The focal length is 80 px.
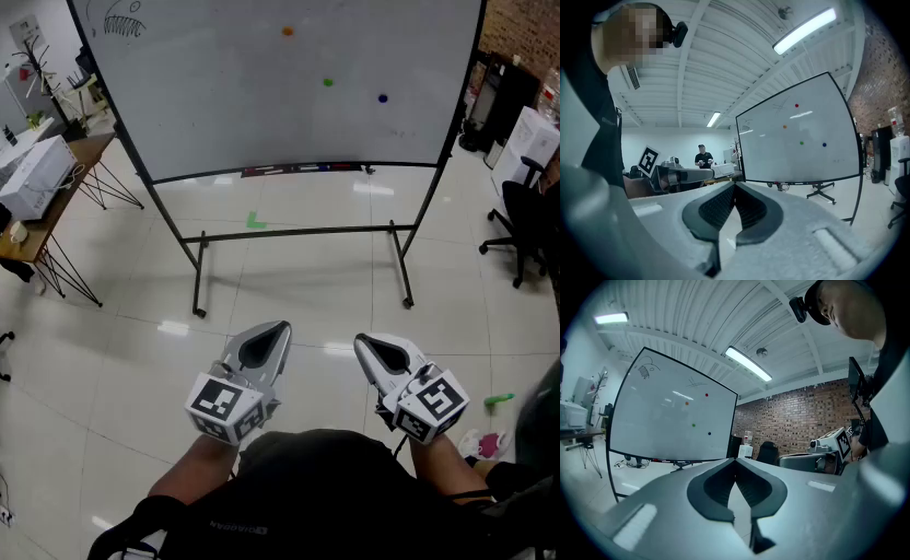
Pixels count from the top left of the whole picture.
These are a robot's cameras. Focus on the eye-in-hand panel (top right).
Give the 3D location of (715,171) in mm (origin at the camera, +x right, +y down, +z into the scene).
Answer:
(-398, 631, 1618)

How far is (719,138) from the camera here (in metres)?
4.297

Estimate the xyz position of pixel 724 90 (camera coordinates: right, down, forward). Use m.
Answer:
(-0.313, -1.388, 2.099)

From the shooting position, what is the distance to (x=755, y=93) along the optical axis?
7.658 feet

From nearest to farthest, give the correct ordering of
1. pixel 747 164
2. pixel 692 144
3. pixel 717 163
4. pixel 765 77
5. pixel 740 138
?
pixel 747 164, pixel 740 138, pixel 765 77, pixel 692 144, pixel 717 163

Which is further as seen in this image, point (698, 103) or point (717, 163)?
point (717, 163)

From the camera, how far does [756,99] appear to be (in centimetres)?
268.6

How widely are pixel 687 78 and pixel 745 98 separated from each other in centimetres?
161.0

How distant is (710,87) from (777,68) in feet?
5.497

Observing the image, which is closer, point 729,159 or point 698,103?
point 698,103

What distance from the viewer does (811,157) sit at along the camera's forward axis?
1.716 ft

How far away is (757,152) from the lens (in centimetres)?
91.0

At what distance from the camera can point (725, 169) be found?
5.646 feet

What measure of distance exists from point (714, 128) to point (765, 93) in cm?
295.0

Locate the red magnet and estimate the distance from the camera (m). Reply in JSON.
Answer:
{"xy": [796, 105], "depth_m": 0.608}

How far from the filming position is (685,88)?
1.709m

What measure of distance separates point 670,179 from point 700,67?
6.608 ft

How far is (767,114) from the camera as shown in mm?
828
